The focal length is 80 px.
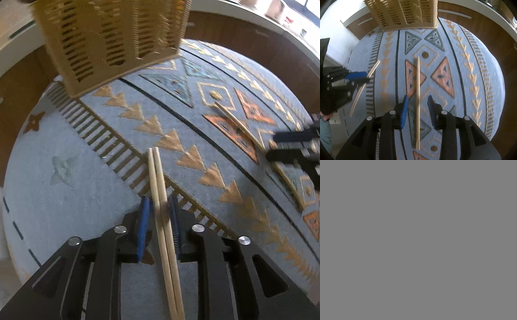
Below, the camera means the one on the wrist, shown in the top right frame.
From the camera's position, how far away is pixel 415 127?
0.127 meters

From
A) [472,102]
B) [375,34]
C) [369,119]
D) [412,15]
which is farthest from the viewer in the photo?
[375,34]

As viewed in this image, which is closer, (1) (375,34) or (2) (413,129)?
(2) (413,129)

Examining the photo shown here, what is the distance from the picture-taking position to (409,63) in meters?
0.161

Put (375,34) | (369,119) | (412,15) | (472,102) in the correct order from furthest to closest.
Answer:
(375,34) → (412,15) → (472,102) → (369,119)

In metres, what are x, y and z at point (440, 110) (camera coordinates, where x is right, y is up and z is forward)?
(0.027, -0.037, 0.086)

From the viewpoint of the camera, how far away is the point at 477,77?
133 mm

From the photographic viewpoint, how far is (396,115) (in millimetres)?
74

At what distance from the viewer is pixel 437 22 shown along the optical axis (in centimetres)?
18.6

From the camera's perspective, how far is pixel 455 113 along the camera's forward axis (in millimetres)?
123

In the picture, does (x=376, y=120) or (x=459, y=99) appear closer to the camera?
(x=376, y=120)

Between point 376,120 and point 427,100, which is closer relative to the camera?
point 376,120

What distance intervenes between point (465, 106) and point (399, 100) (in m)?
0.131

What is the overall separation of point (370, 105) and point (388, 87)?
0.066 meters

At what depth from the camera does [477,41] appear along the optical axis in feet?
0.505

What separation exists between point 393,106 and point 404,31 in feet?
0.658

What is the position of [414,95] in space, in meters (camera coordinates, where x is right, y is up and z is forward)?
(-0.008, -0.030, 0.142)

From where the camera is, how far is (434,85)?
0.142 metres

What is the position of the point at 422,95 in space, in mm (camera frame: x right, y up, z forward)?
(8, -28, 140)

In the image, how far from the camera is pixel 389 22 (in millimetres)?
170

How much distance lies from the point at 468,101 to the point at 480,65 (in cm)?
9.1

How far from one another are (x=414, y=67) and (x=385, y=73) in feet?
0.225

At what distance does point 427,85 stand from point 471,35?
0.204m
